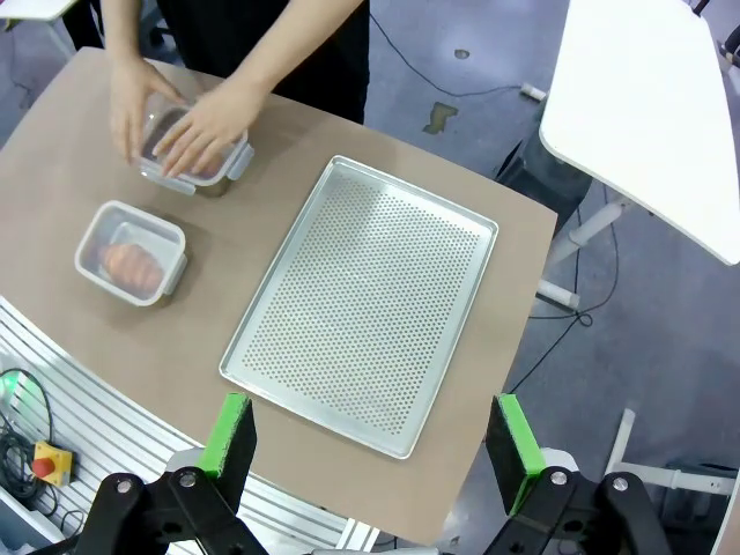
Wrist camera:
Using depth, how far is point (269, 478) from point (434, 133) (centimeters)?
Best guess: 162.3 cm.
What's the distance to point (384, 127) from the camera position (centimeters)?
Estimated at 177.7 cm.
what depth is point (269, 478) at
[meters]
Approximately 0.556 m.
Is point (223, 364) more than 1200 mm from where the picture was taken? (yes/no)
no
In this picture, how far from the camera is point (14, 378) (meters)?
Roughly 0.676 m.
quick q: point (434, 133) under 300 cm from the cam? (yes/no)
yes
